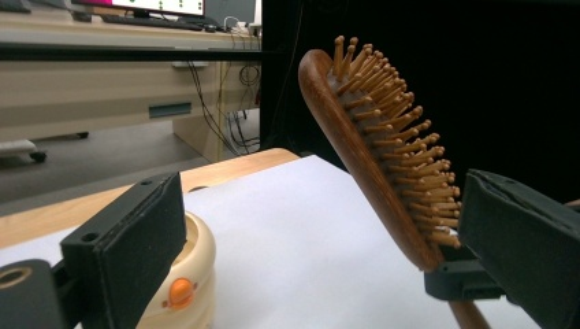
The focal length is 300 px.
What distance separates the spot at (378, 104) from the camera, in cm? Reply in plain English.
The spot at (378, 104) lies at roughly 13.4 cm from the camera.
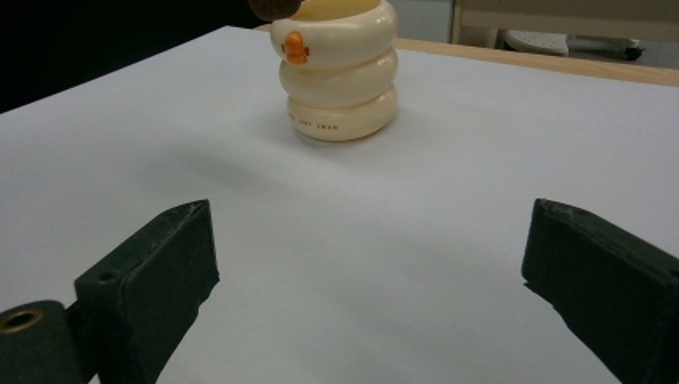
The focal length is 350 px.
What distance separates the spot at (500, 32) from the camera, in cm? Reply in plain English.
The spot at (500, 32) lies at roughly 178.1 cm from the camera.
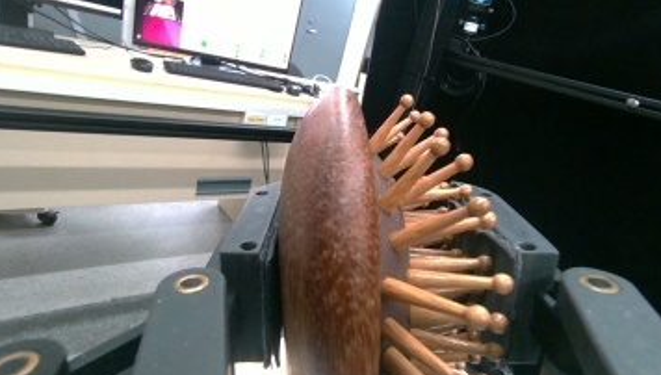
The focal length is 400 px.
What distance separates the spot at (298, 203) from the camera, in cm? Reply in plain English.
The spot at (298, 203) lies at roughly 7.9 cm from the camera.
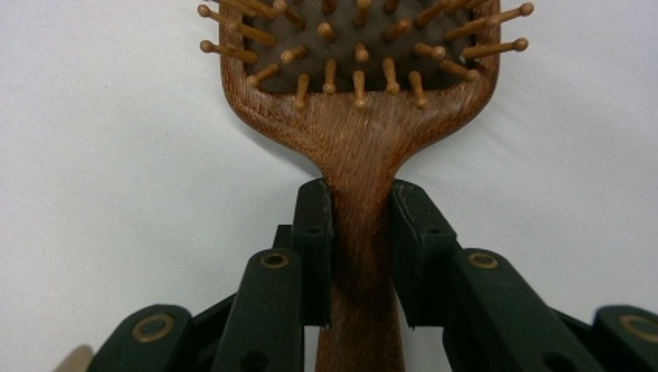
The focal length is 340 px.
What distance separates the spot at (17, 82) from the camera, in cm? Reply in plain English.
The spot at (17, 82) lies at roughly 11.5 cm from the camera.
